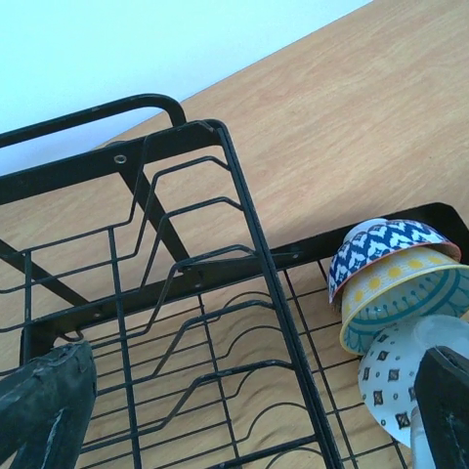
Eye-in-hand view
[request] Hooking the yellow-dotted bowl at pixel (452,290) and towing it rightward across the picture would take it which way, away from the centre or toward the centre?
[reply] away from the centre
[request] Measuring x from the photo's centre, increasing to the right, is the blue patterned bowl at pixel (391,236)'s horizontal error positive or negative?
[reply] positive
